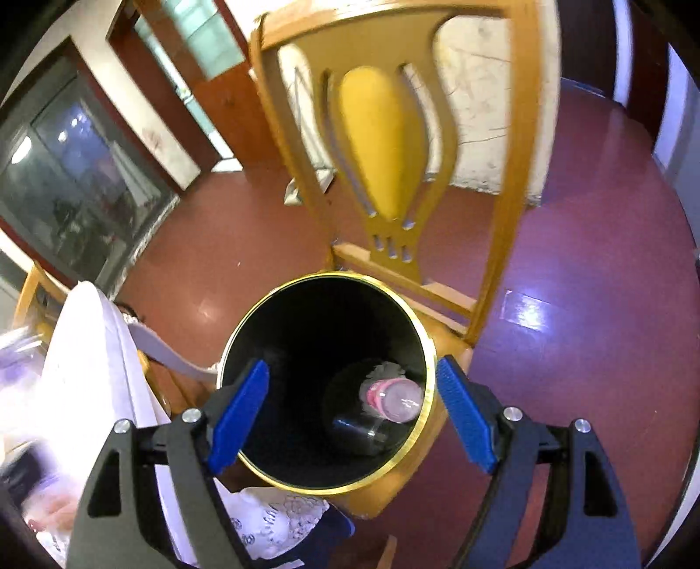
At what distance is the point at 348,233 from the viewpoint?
1.26 meters

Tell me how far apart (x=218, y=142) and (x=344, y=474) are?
3.14 meters

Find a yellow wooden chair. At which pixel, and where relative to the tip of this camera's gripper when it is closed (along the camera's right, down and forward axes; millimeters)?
[380,144], offset (34, -227, 188)

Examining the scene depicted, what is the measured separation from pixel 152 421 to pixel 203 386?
1.02 meters

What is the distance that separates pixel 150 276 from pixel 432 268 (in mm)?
2148

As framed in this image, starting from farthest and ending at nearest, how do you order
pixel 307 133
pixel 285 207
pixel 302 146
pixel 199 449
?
1. pixel 285 207
2. pixel 307 133
3. pixel 302 146
4. pixel 199 449

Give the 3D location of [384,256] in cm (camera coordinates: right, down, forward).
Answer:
(5.9, -6.3, 51.2)

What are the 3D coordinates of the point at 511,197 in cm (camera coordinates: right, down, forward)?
(16.3, -9.4, 23.1)

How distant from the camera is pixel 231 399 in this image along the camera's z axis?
0.08 metres

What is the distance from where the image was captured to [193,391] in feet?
3.46

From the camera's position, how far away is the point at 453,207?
1.17 metres

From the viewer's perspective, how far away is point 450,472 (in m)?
0.67

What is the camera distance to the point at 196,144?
2143 mm

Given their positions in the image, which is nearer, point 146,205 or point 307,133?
point 307,133

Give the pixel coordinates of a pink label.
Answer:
(376, 395)

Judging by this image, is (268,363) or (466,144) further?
(466,144)

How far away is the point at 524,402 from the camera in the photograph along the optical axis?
0.70 metres

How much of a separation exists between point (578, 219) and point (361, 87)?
1.27 metres

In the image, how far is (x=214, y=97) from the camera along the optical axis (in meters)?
1.31
